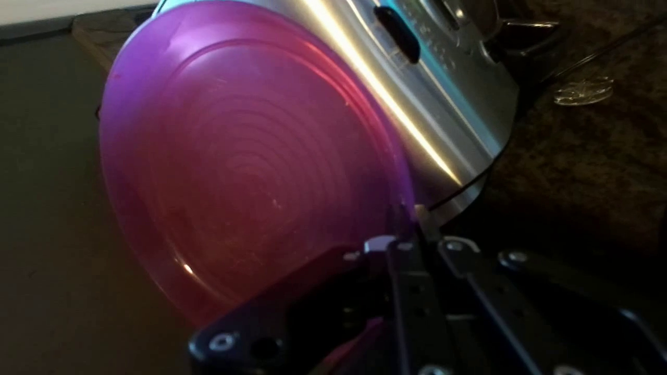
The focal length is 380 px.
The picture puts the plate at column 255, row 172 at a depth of 194 millimeters.
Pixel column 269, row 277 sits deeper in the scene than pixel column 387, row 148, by 50 millimeters.
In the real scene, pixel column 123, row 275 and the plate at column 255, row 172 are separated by 127 millimeters, point to point.
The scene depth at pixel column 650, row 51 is 397 millimeters.
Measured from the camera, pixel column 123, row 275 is 247 millimeters away.
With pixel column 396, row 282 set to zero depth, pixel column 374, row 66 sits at 78 millimeters.
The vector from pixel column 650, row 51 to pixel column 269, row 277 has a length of 450 millimeters.
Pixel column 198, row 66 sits 182 millimeters from the camera.
